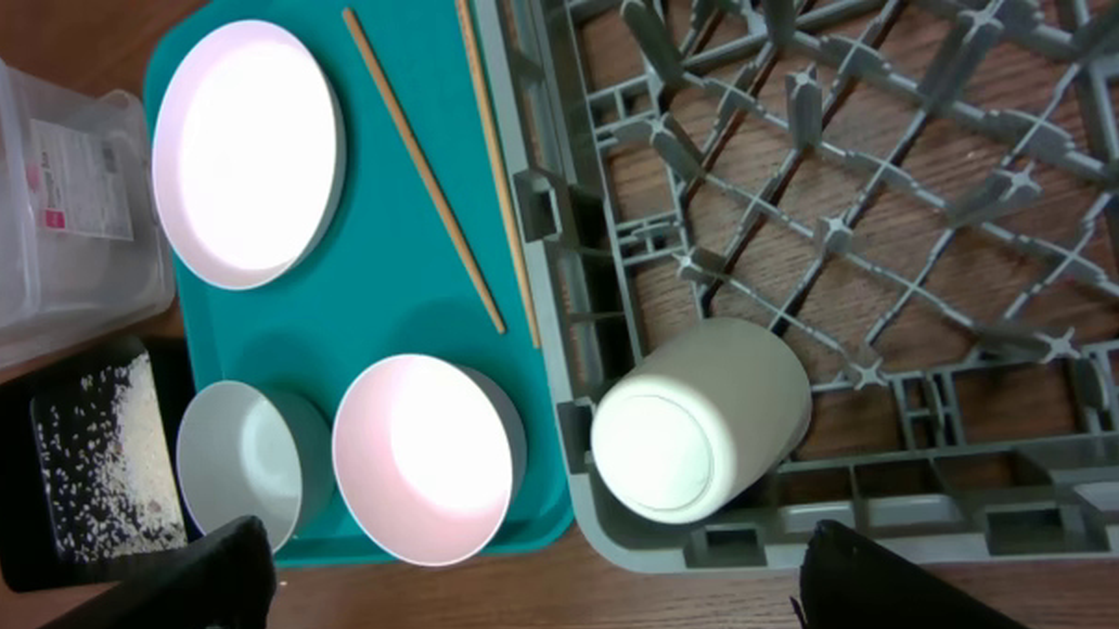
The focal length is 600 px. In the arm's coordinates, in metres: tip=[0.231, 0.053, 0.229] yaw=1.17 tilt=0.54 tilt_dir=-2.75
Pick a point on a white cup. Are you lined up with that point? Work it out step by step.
White cup: pixel (702, 418)
Going straight down, the gripper lands at: (677, 414)
Offset right in the picture ≈ 0.008 m
Offset up in the picture ≈ -0.001 m
Picture right, in the arm's axes = (cos(yaw), sin(yaw)) = (cos(1.17), sin(1.17)) = (0.390, 0.921)
Picture up, in the arm's axes = (-sin(yaw), cos(yaw)) = (-0.921, 0.390)
Move = offset right × picture right + offset up × picture up = 0.008 × (0.390, 0.921) + (-0.001) × (-0.921, 0.390) = (0.004, 0.007) m
New position = tip + move = (0.231, 0.053) + (0.004, 0.007) = (0.235, 0.060) m
Distance to move = √(0.004² + 0.007²) = 0.008 m
Lined up (within 0.02 m)? 0.008 < 0.02, so yes
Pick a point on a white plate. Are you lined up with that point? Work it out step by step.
White plate: pixel (249, 140)
Going straight down, the gripper lands at: (677, 414)
Offset right in the picture ≈ -0.334 m
Offset up in the picture ≈ 0.154 m
Picture right, in the arm's axes = (cos(yaw), sin(yaw)) = (cos(1.17), sin(1.17)) = (0.390, 0.921)
Picture up, in the arm's axes = (-sin(yaw), cos(yaw)) = (-0.921, 0.390)
Move = offset right × picture right + offset up × picture up = -0.334 × (0.390, 0.921) + 0.154 × (-0.921, 0.390) = (-0.272, -0.248) m
New position = tip + move = (0.231, 0.053) + (-0.272, -0.248) = (-0.041, -0.195) m
Distance to move = √((-0.272)² + (-0.248)²) = 0.368 m
Lined up (within 0.02 m)? 0.368 ≥ 0.02, so no
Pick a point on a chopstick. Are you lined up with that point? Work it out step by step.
Chopstick: pixel (435, 193)
Going straight down, the gripper lands at: (677, 414)
Offset right in the picture ≈ -0.171 m
Offset up in the picture ≈ 0.104 m
Picture right, in the arm's axes = (cos(yaw), sin(yaw)) = (cos(1.17), sin(1.17)) = (0.390, 0.921)
Picture up, in the arm's axes = (-sin(yaw), cos(yaw)) = (-0.921, 0.390)
Move = offset right × picture right + offset up × picture up = -0.171 × (0.390, 0.921) + 0.104 × (-0.921, 0.390) = (-0.162, -0.117) m
New position = tip + move = (0.231, 0.053) + (-0.162, -0.117) = (0.069, -0.064) m
Distance to move = √((-0.162)² + (-0.117)²) = 0.200 m
Lined up (within 0.02 m)? 0.200 ≥ 0.02, so no
